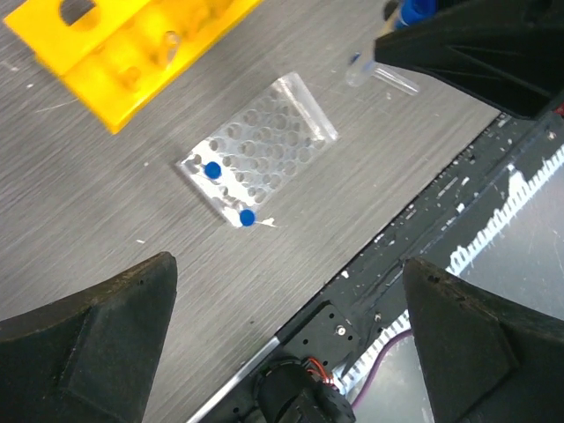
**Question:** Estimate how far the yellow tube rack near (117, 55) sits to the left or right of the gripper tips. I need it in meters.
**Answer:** 0.138 left

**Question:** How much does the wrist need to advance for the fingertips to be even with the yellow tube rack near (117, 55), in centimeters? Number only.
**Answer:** 20.6

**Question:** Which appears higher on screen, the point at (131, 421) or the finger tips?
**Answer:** the finger tips

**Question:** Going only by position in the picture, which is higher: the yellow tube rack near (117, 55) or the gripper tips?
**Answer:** the yellow tube rack near (117, 55)

